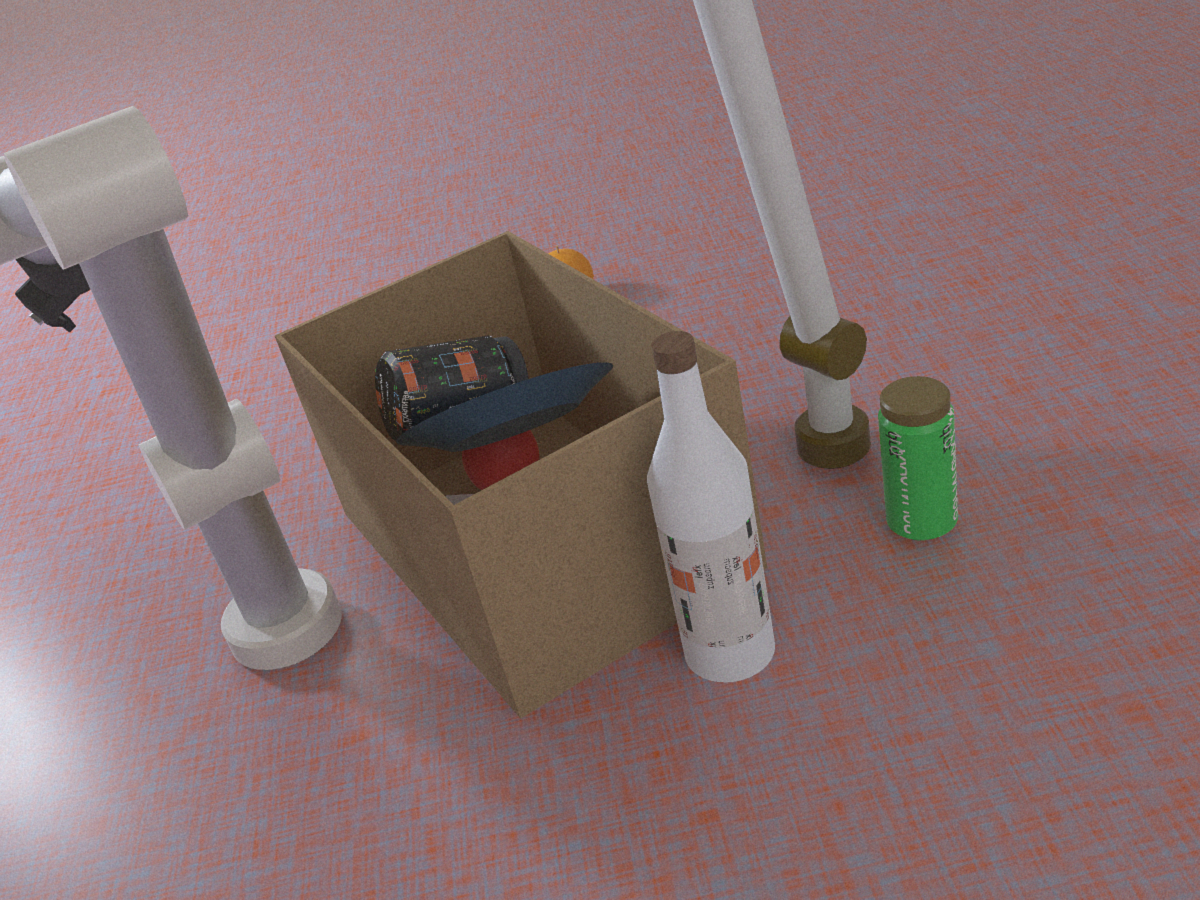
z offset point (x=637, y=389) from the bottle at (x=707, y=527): 9.7 inches
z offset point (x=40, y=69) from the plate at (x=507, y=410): 82.6 inches
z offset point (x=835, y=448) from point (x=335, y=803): 8.0 inches
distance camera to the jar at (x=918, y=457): 41.0 inches
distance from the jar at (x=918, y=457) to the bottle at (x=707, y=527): 9.1 inches
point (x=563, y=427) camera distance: 53.3 inches
